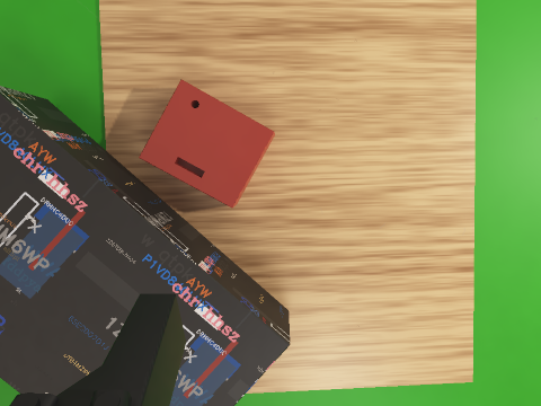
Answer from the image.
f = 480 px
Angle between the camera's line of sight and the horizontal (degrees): 86°
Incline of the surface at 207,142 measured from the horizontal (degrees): 0°
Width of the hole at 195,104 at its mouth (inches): 0.2 in
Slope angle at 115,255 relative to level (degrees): 0°
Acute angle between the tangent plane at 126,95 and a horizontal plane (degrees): 0°
